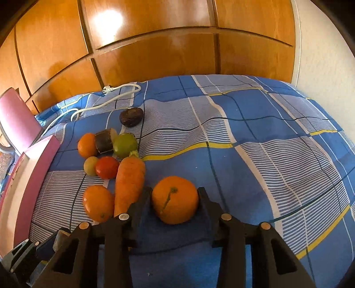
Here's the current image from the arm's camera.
Range to the spot at pixel (187, 97)? Answer in a sentence.

The distance from the camera to the spot at pixel (187, 97) is 26.2 centimetres.

How much extra distance from the camera does the checked bedspread at (266, 144) have compared with the mandarin at (174, 199)? Answer in a sentence.

The checked bedspread at (266, 144) is farther from the camera than the mandarin at (174, 199) by 5.9 centimetres.

I want to know how far the carrot at (130, 183) is from the camera. Answer in a sentence.

Relative to the camera, the carrot at (130, 183) sits at a depth of 11.6 centimetres.

The spot at pixel (193, 211) and the spot at pixel (116, 63): which is further from the camera? Answer in a sentence.

Of the spot at pixel (193, 211) and the spot at pixel (116, 63), the camera is farther from the spot at pixel (116, 63).

Give the depth of the spot at pixel (198, 84) relative to the camera. Answer in a sentence.

The range from the camera to the spot at pixel (198, 84) is 30.7 centimetres.

